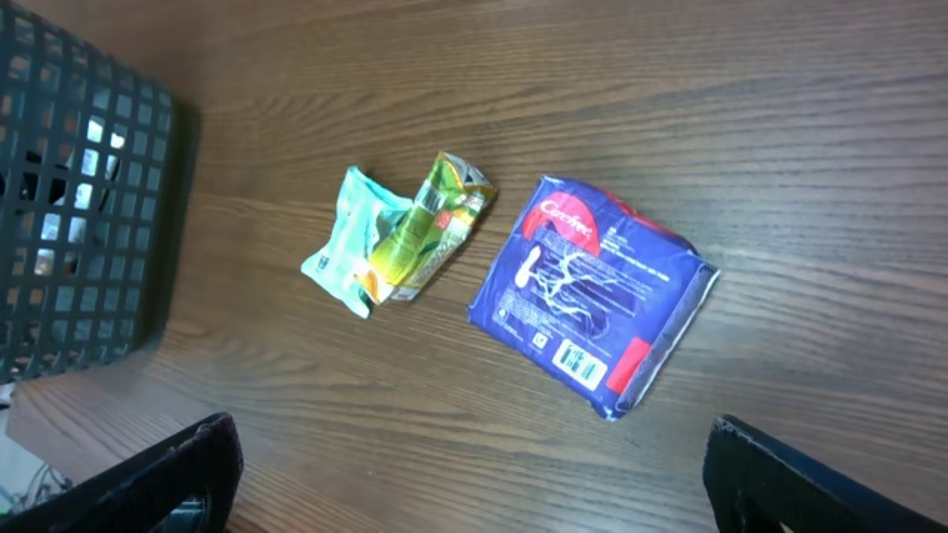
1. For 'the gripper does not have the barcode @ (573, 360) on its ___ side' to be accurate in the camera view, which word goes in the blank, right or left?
left
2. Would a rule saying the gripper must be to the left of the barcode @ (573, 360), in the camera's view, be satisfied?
yes
